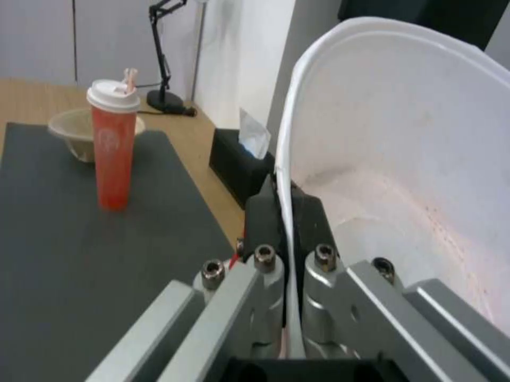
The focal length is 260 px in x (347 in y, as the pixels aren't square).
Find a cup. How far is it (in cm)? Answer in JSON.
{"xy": [114, 106], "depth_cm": 46.2}
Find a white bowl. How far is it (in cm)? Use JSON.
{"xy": [71, 125], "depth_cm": 64.7}
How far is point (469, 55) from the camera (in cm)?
17.8
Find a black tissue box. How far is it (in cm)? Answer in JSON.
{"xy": [241, 171], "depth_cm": 70.9}
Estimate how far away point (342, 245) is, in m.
0.202
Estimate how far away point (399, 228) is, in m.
0.211
